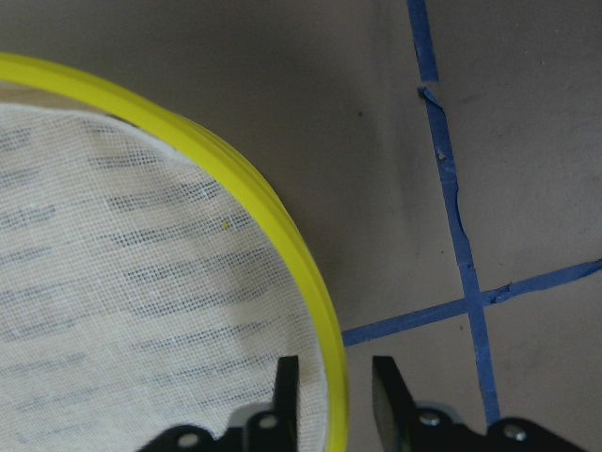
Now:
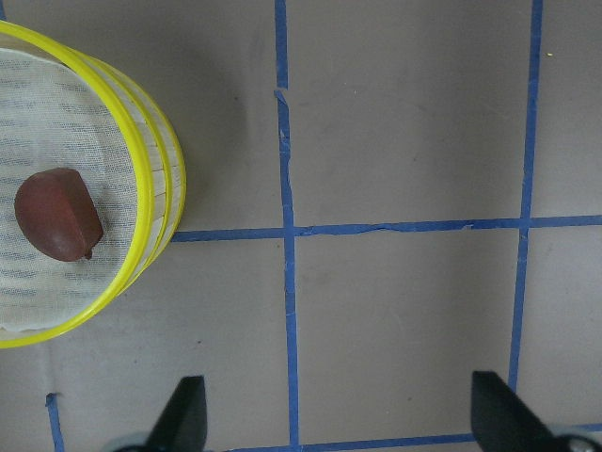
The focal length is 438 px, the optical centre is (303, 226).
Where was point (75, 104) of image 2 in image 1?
[136, 194]
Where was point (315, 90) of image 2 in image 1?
[482, 74]
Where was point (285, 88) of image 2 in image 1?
[435, 80]
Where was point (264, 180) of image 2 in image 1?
[425, 232]
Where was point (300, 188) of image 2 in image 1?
[481, 232]
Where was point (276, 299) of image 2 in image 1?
[470, 407]
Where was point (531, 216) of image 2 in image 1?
out of view
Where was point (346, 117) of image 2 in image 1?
[535, 105]
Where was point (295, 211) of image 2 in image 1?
[479, 268]
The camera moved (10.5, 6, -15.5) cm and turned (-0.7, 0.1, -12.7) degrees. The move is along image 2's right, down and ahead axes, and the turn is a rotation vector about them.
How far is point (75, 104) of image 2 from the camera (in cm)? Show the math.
Same point in image 1: (136, 194)
Lens distortion: small
Corrected for the turn = (136, 194) rotated by (0.7, -0.1, 12.7) degrees = (147, 153)
Parallax in x = 147 − 75 = 72 px
Pixels from centre = 147 − 303 = -156 px
Depth = (focal length × move right − pixels from centre × move ahead) / parallax = (438 × 10.5 − (-156) × (-15.5)) / 72 = (4599 − 2418) / 72 = 2181 / 72 = 30.3 cm
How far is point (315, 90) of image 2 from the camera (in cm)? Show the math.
Same point in image 1: (482, 74)
Lens distortion: small
Corrected for the turn = (482, 74) rotated by (0.7, -0.1, 12.7) degrees = (511, 111)
Parallax in x = 511 − 315 = 196 px
Pixels from centre = 511 − 303 = 208 px
Depth = (focal length × move right − pixels from centre × move ahead) / parallax = (438 × 10.5 − 208 × (-15.5)) / 196 = (4599 − (-3224)) / 196 = 7823 / 196 = 39.9 cm
